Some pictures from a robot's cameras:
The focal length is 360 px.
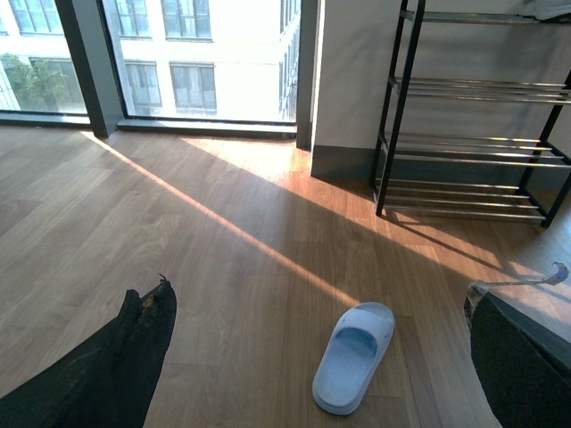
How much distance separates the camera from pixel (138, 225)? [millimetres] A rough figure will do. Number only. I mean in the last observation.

977

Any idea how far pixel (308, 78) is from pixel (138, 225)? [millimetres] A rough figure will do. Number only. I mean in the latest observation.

824

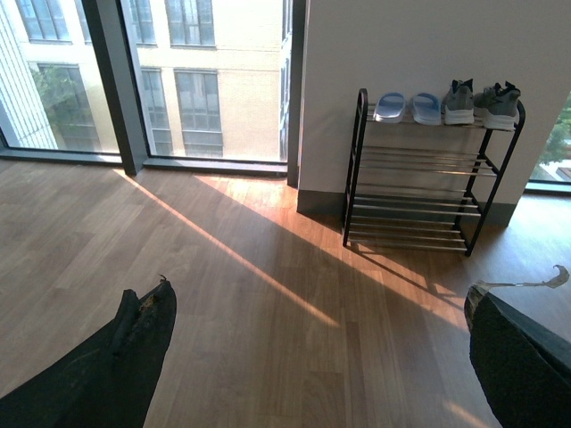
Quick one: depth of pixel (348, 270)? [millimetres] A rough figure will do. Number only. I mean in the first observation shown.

828

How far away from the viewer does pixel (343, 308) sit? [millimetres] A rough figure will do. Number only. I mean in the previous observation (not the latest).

740

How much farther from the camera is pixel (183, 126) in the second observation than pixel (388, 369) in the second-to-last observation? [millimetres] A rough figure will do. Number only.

1112

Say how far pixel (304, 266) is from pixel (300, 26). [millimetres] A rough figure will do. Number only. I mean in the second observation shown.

827

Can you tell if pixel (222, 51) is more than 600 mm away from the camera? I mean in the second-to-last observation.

Yes

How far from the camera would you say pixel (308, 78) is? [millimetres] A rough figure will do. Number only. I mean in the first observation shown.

1342

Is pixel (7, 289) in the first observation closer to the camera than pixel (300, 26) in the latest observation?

Yes

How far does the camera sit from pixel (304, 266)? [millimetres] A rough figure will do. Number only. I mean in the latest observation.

1205

